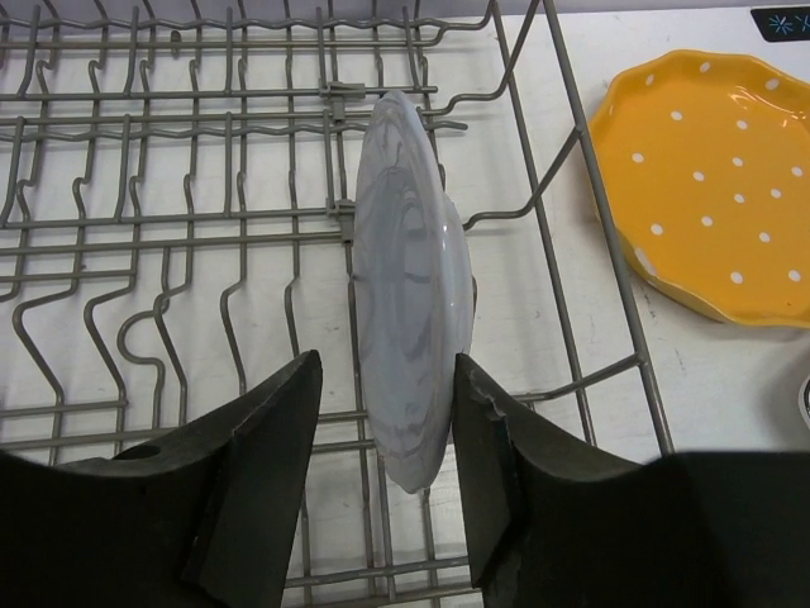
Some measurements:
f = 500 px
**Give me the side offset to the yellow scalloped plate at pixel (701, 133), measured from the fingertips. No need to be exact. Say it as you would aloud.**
Right twenty centimetres

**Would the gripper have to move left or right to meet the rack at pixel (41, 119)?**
Left

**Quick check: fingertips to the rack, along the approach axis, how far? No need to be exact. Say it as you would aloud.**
Eighteen centimetres

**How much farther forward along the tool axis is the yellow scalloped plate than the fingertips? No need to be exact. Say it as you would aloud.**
Twenty-one centimetres

